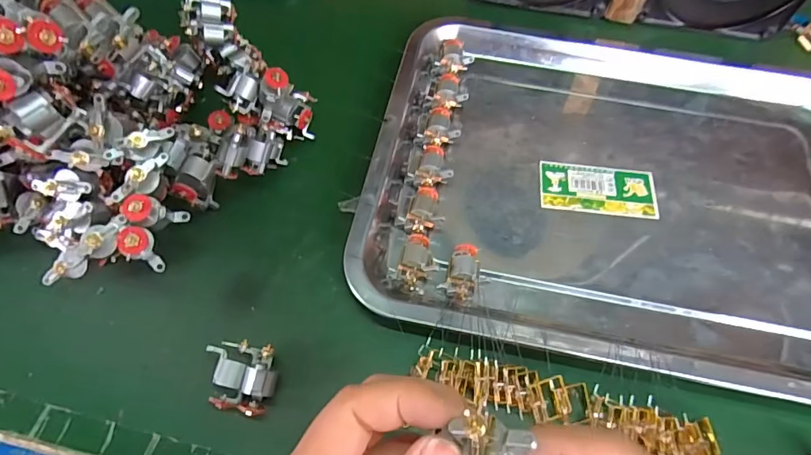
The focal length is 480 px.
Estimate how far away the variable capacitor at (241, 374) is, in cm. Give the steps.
Endpoints: (245, 339), (245, 416)
Actual size ≈ 4.1 cm
Size in the image = 416 - 339 = 77 px
Distance from the camera = focal length * actual size / size in the image = 480 * 4.1 / 77 = 25.6 cm
